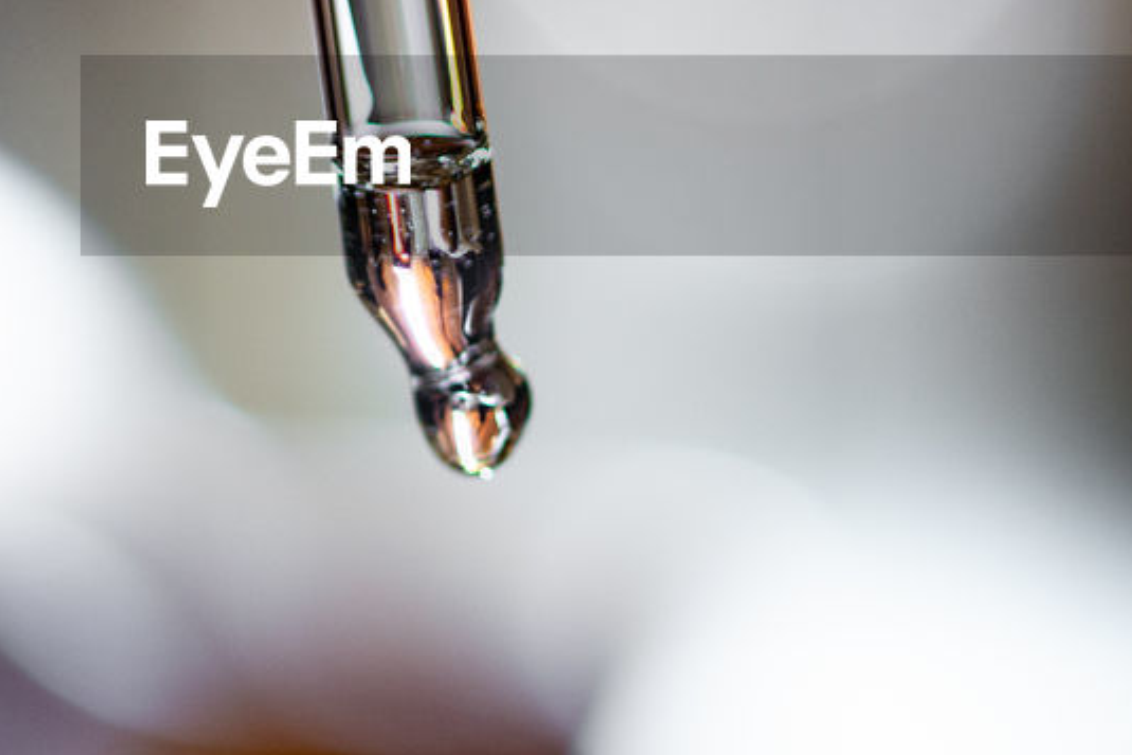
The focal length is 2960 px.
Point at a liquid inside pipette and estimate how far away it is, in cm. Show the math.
Position in the image: (441, 297)
Edge pixels: (415, 142), (483, 476)
Size in the image = √((483 − 415)² + (476 − 142)²) = 341 px
Real size ≈ 1.5 cm
Distance from the camera = focal length × real size / size in the image = 2960 × 1.5 / 341 = 13.0 cm
